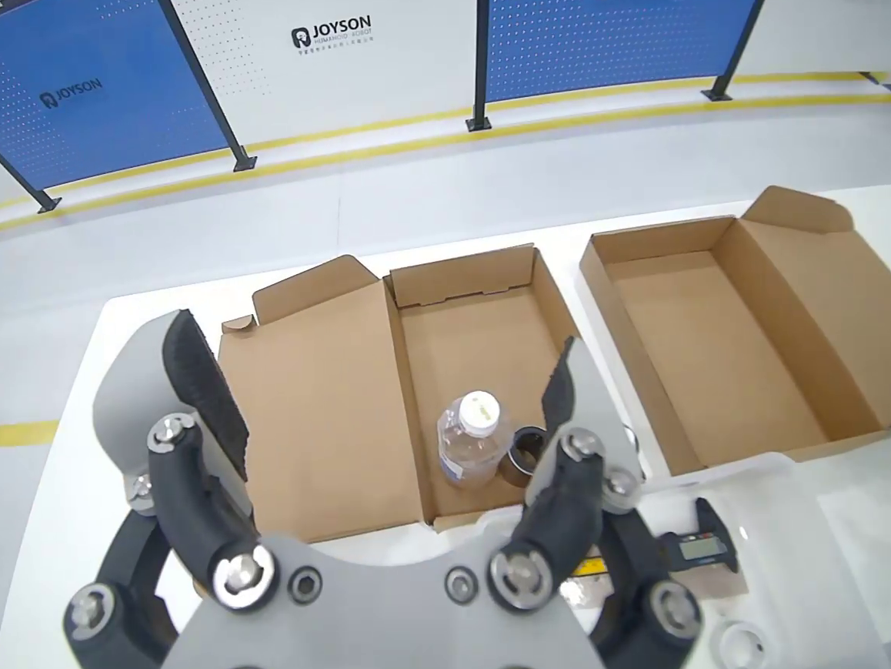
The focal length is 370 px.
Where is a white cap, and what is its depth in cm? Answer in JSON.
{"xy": [478, 408], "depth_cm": 28.2}
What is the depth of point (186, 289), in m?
0.64
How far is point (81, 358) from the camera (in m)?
1.60
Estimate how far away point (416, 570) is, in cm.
6.1
